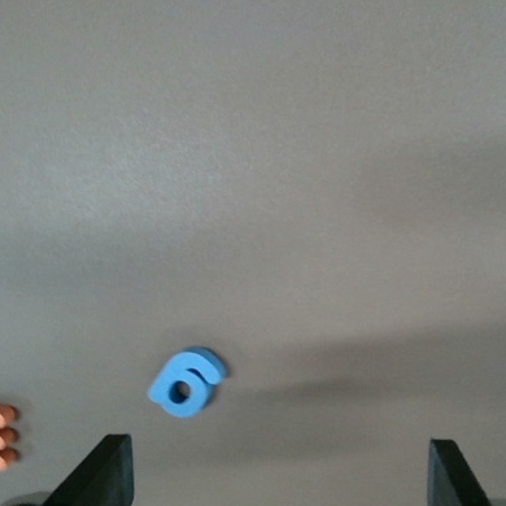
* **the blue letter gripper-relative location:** 4.8 cm left, then 0.6 cm up, then 6.7 cm forward.
